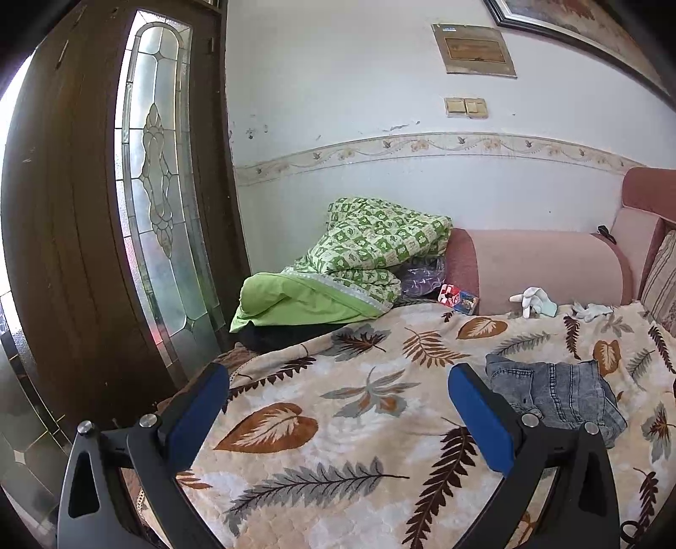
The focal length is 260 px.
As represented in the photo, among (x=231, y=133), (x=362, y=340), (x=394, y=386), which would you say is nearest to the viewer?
(x=394, y=386)

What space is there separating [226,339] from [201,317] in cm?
17.5

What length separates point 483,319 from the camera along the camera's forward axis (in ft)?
2.093

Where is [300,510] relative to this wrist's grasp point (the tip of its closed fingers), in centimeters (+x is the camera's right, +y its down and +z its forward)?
(-4.4, 23.3, 9.7)

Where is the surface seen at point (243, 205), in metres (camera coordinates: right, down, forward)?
(-0.462, -0.421, 1.184)

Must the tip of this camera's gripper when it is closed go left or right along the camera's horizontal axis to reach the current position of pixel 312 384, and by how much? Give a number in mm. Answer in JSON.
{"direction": "left", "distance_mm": 47}

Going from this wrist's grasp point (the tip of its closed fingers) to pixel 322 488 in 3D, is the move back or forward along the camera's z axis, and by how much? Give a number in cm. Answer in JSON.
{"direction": "forward", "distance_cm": 12.9}

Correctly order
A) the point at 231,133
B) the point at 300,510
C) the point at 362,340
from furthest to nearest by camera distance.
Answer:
the point at 231,133 > the point at 362,340 > the point at 300,510

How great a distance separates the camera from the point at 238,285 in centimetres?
113.8

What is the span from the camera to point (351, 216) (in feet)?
2.726

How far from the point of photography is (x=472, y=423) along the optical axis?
0.268 ft

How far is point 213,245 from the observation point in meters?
0.981

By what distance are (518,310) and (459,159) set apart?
59.9 cm

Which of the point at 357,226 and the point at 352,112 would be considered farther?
the point at 352,112

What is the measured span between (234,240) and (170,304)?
0.441 m

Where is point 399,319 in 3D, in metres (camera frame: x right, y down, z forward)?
(0.165, 0.076, 0.671)

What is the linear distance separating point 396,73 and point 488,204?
2.156 ft

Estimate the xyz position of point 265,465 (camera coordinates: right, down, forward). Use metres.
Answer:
(-0.102, 0.248, 0.296)

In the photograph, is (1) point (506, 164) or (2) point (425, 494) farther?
(1) point (506, 164)

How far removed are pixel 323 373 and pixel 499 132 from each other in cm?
105.5

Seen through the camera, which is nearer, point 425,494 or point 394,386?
point 425,494

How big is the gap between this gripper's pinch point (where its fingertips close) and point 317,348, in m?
0.462

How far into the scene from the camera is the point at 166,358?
29.22 inches

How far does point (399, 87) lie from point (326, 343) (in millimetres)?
1005

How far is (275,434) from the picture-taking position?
1.157 ft

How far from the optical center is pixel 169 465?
52 mm

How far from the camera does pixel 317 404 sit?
42.5 centimetres
